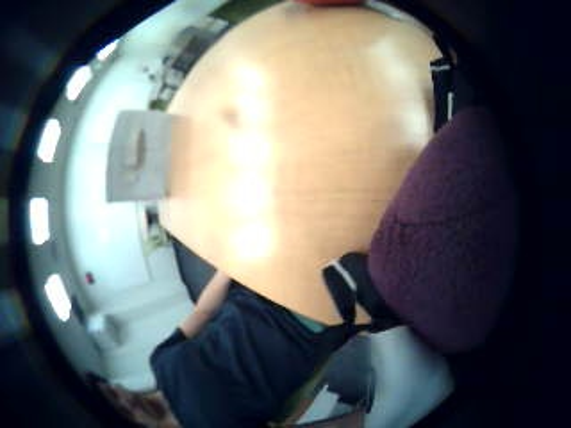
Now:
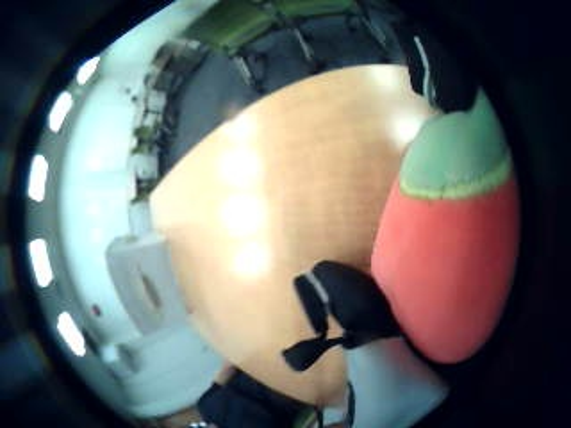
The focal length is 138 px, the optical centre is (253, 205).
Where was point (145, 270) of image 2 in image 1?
[142, 127]
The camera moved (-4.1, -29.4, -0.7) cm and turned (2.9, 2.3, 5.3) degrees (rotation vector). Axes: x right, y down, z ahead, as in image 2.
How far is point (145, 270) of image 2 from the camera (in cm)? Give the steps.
In image 1: (142, 127)
Lens distortion: too large to triangulate
Depth ~ 24.2 cm
